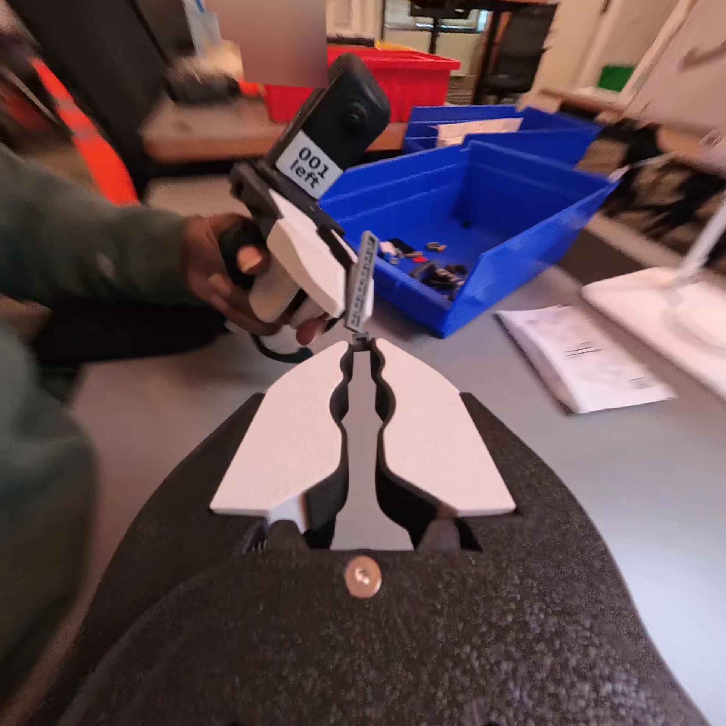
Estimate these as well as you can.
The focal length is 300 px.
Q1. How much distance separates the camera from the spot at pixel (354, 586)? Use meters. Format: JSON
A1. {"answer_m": 0.051}

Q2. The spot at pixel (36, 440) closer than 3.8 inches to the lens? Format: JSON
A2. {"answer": false}

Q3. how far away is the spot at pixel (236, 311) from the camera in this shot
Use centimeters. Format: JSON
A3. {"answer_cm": 20.8}

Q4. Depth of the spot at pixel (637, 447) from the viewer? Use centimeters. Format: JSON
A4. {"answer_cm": 24.0}

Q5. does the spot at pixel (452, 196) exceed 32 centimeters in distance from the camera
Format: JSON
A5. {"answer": true}

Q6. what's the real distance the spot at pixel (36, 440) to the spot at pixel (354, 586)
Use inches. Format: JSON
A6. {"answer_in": 9.9}

